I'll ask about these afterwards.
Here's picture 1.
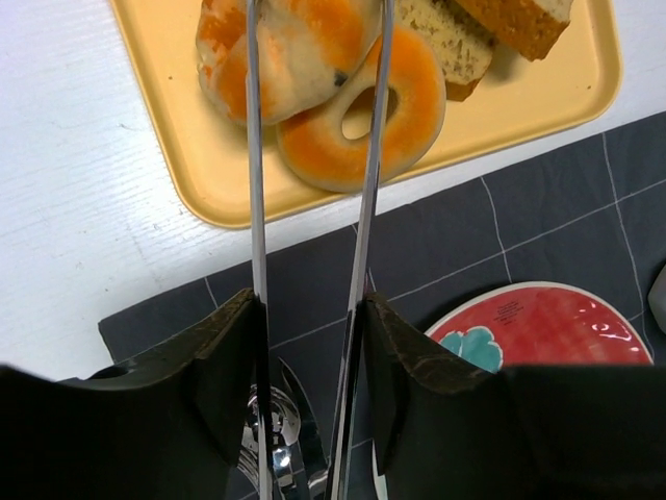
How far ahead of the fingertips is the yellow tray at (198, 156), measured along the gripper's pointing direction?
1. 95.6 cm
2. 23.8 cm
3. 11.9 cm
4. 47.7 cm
3.

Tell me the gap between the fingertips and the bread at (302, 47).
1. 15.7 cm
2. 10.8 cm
2.

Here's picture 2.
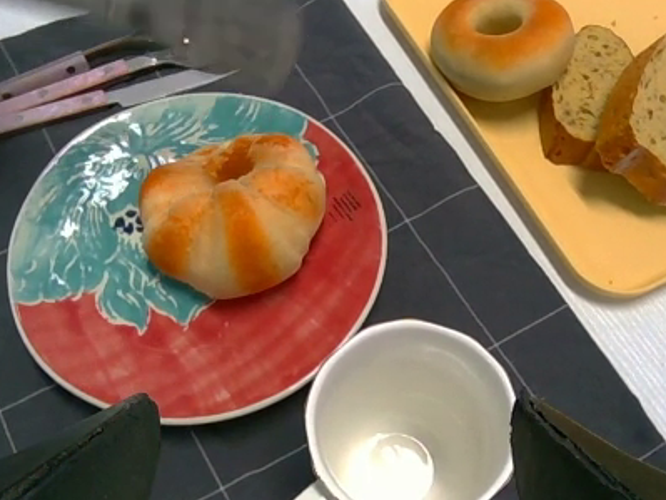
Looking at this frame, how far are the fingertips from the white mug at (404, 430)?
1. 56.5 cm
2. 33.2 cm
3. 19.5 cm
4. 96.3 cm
3.

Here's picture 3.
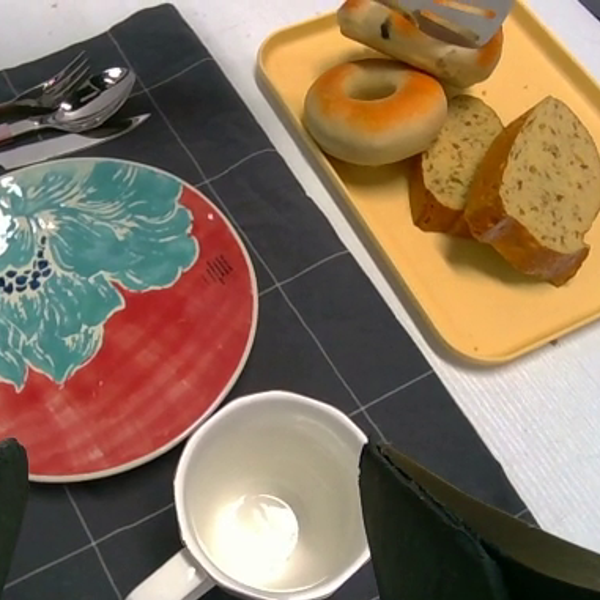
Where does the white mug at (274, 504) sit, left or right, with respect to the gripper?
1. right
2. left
1.

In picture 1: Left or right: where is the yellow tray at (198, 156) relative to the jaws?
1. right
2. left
2.

